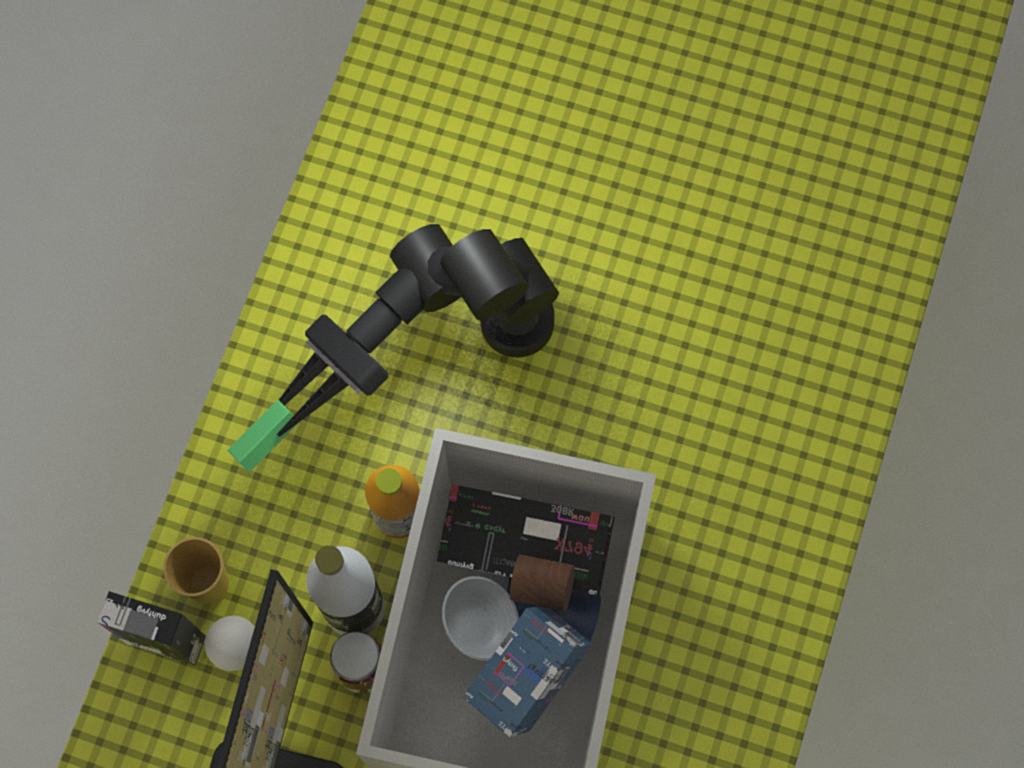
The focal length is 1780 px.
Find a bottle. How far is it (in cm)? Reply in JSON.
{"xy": [392, 499], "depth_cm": 211.3}
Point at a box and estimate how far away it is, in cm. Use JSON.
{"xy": [523, 531], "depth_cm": 210.3}
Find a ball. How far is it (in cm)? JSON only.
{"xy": [229, 642], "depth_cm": 214.5}
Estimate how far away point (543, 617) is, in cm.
202.8
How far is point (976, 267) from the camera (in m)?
3.152
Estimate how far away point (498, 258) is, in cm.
206.6
